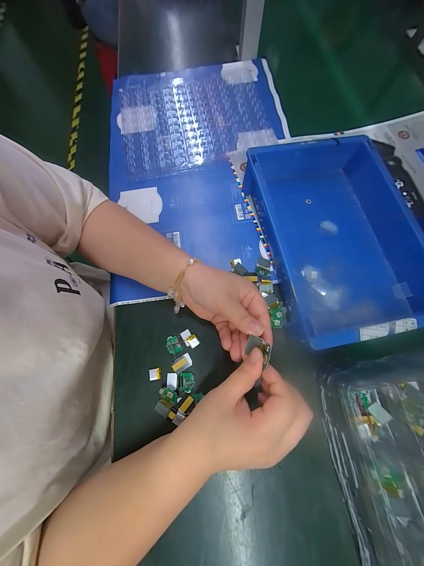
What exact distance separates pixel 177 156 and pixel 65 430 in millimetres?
451

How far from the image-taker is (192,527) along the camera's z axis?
0.24 metres

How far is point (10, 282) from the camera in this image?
6.63 inches

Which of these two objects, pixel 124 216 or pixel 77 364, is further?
pixel 124 216

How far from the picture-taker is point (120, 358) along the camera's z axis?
0.991 ft

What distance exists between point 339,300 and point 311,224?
0.424 feet

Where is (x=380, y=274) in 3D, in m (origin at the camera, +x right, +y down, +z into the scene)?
(0.268, -0.014, 0.323)

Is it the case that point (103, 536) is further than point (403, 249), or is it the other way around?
point (403, 249)

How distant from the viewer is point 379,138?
0.43 m

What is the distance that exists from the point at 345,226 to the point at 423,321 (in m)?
0.17

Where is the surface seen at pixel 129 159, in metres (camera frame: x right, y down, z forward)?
(-0.161, -0.240, 0.395)

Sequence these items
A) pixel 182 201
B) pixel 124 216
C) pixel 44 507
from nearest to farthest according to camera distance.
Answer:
pixel 44 507 → pixel 124 216 → pixel 182 201

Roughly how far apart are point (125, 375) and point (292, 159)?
1.409 feet

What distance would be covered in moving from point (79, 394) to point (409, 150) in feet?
2.34

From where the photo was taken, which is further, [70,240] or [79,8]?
[79,8]

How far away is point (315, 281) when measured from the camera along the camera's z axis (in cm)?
30.5

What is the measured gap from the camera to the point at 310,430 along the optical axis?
0.26 metres

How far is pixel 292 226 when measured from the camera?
33.1 centimetres

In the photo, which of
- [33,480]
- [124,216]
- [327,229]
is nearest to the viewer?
[33,480]

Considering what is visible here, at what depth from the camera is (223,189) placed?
1.233 feet

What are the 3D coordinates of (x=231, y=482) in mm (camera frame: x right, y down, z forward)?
(23, 244, 250)

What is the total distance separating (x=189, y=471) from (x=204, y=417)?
0.05 metres

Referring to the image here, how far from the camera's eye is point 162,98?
1.463 feet
